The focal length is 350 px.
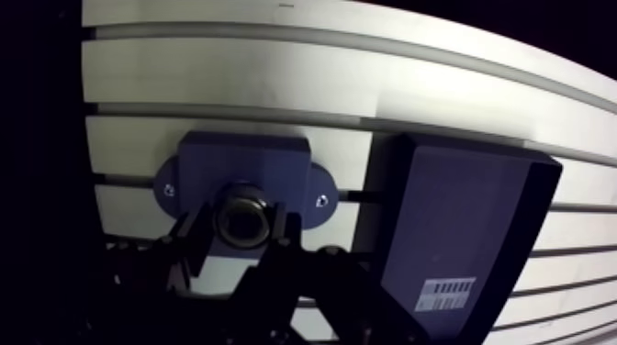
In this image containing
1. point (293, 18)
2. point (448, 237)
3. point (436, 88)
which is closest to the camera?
point (293, 18)

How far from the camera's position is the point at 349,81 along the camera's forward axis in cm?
20.2

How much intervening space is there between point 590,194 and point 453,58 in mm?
202

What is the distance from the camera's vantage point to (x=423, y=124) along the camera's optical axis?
0.22 m

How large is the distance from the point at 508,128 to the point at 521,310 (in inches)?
8.45

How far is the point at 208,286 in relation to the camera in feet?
0.85

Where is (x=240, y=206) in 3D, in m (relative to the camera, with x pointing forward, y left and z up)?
(0.174, 0.032, -0.012)

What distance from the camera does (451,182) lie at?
0.749ft

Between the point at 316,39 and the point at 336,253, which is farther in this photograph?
the point at 316,39

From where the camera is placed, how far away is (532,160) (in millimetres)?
198

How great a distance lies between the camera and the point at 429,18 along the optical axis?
18.8 cm

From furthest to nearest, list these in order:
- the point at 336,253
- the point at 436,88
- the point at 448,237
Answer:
the point at 448,237, the point at 436,88, the point at 336,253

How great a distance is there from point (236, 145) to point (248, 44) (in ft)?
0.19

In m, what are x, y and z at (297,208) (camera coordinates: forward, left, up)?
(0.206, 0.005, -0.016)

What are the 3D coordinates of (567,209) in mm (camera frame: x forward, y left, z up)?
(262, -247, -26)

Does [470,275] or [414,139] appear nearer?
[414,139]

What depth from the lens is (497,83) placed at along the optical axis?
0.21 metres

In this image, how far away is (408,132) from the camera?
21.0 cm

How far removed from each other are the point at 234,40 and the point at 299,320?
0.721ft

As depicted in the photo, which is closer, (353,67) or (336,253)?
(336,253)

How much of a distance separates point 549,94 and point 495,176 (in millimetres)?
78

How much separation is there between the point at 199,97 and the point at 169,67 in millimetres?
27

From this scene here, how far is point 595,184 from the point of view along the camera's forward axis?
248mm
